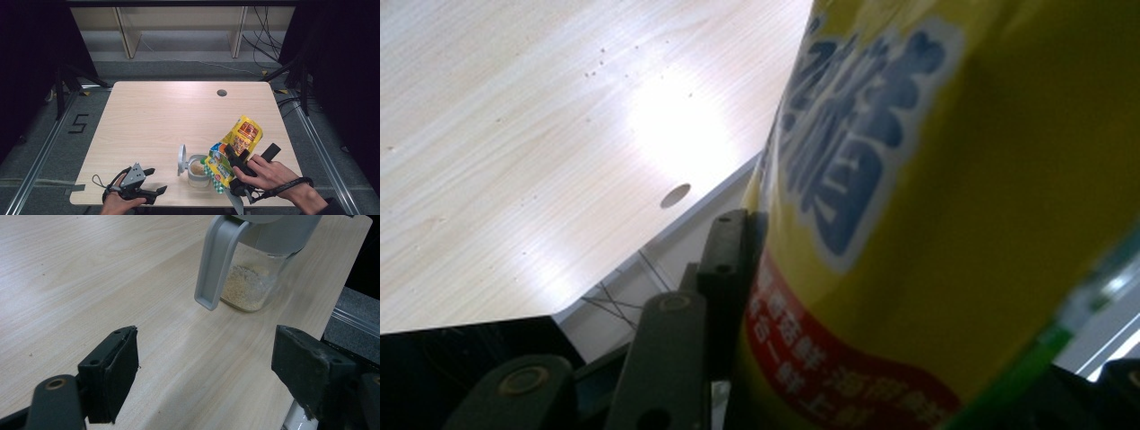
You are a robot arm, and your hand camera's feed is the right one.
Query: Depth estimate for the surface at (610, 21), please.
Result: The camera sees the surface at (610, 21) at a depth of 23.1 cm.
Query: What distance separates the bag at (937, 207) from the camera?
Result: The camera sees the bag at (937, 207) at a depth of 4.8 cm.
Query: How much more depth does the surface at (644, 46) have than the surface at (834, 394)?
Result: The camera's distance to the surface at (644, 46) is greater than its distance to the surface at (834, 394) by 20.7 cm.
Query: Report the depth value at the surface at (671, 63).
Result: Measured from the camera, the surface at (671, 63) is 30.2 cm away.
